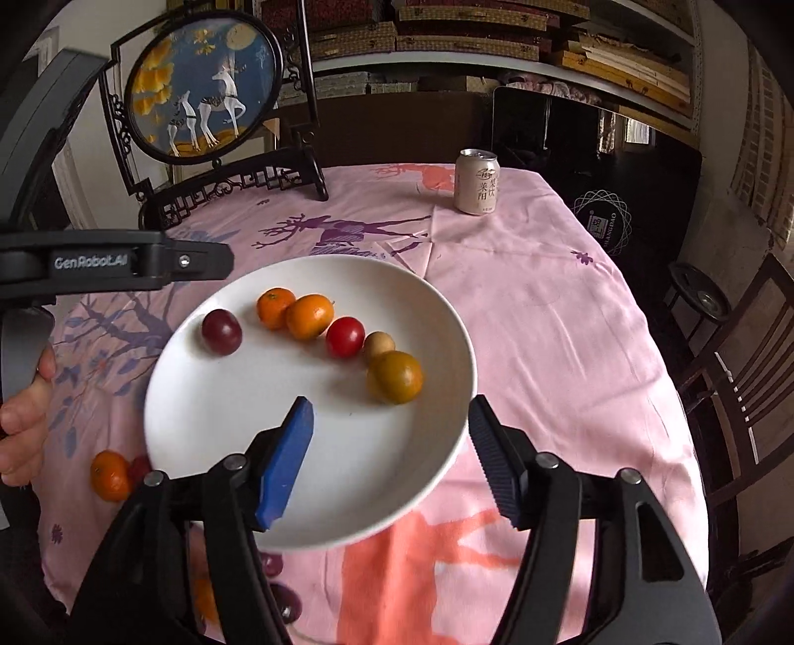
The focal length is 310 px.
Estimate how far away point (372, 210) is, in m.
0.44
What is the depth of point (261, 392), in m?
0.22
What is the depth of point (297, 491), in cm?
16.6
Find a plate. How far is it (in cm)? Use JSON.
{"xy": [373, 460], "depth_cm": 18.1}
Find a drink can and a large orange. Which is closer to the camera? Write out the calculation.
Drink can: pixel (475, 166), depth: about 37.0 cm
Large orange: pixel (310, 314), depth: about 23.5 cm
Depths: 23.5 < 37.0
Closer to the camera: large orange
